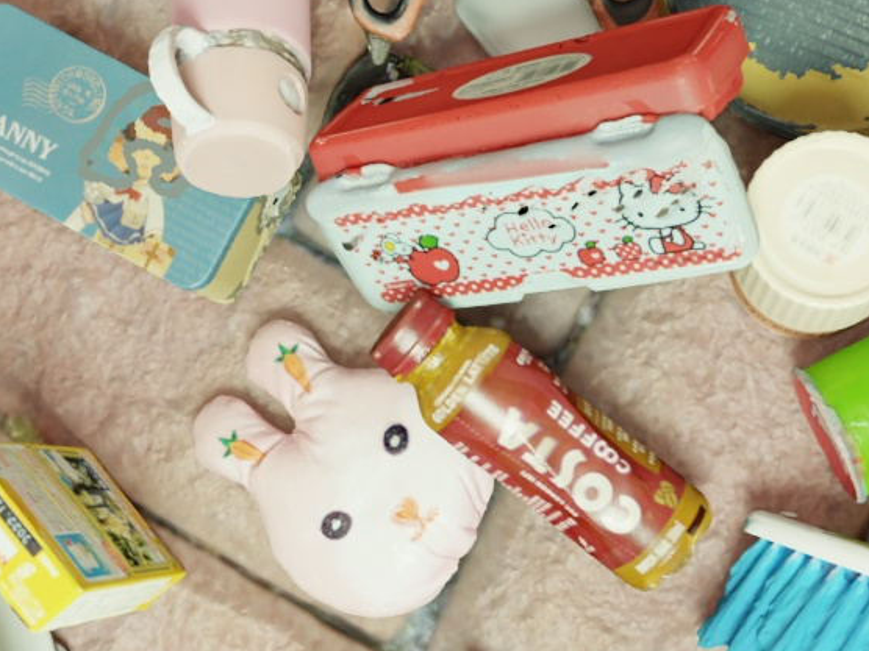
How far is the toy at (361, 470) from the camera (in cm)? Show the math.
Opposite edges: (249, 341), (453, 575)
Actual size ≈ 15.5 cm
Apparent size = √((453 - 249)² + (575 - 341)²) = 310 px
Focal length ≈ 1430 px
Depth = focal length × actual size / apparent size = 1430 × 15.5 / 310 = 71.5 cm
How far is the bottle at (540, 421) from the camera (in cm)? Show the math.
Opposite edges: (390, 322), (689, 558)
Actual size ≈ 17.9 cm
Apparent size = √((689 - 390)² + (558 - 322)²) = 381 px
Depth = focal length × actual size / apparent size = 1430 × 17.9 / 381 = 67.2 cm
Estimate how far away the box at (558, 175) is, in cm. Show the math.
Opposite edges: (307, 210), (724, 141)
Actual size ≈ 19.0 cm
Apparent size = √((724 - 307)² + (210 - 141)²) = 423 px
Depth = focal length × actual size / apparent size = 1430 × 19.0 / 423 = 64.2 cm
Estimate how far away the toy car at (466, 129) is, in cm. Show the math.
Opposite edges: (311, 166), (631, 76)
Actual size ≈ 16.5 cm
Apparent size = √((631 - 311)² + (166 - 76)²) = 332 px
Depth = focal length × actual size / apparent size = 1430 × 16.5 / 332 = 71.1 cm
